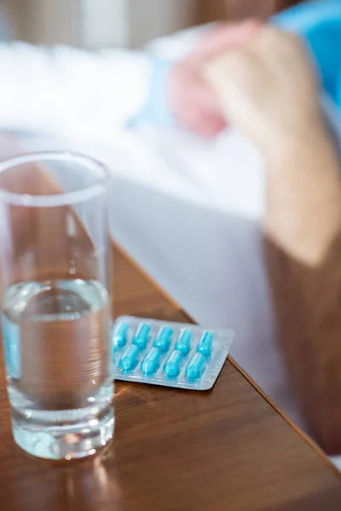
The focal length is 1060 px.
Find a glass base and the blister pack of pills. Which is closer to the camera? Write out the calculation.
Glass base: pixel (64, 437), depth ≈ 65.7 cm
Blister pack of pills: pixel (168, 353), depth ≈ 74.5 cm
Comparison: 65.7 < 74.5
Closer to the camera: glass base
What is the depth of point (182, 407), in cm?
70.6
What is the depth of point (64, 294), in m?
0.655
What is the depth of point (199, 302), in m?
1.082
